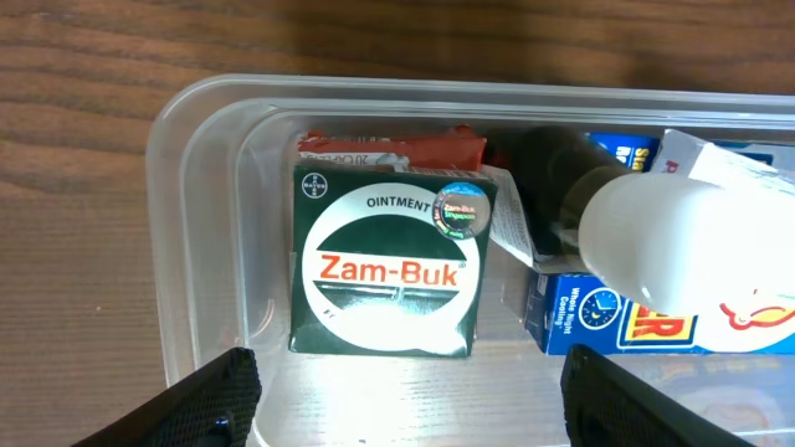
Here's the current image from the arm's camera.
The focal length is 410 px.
Input: is the dark green Zam-Buk ointment box at (390, 227) thinner than 3 cm across
[A] No
[B] Yes
Output: A
